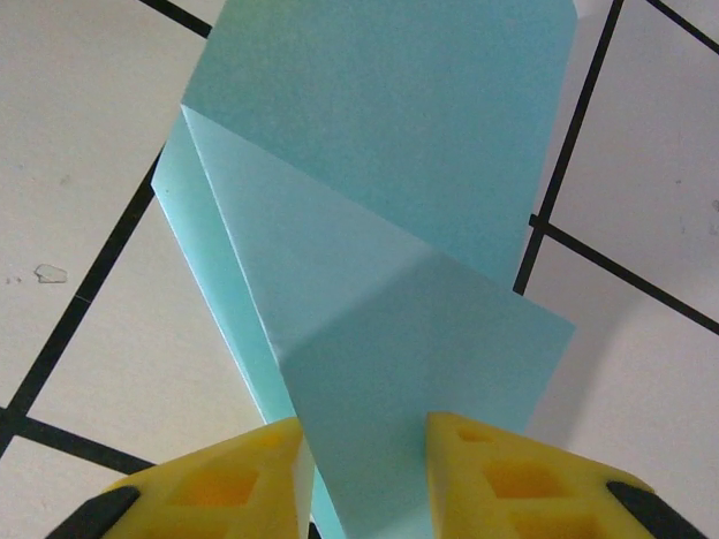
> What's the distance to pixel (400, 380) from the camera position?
around 3.5 inches
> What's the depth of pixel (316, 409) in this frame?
around 3.2 inches
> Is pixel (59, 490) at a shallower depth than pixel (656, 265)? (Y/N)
Y
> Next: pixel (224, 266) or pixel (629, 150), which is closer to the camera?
pixel (224, 266)
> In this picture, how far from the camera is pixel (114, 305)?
around 4.0 inches
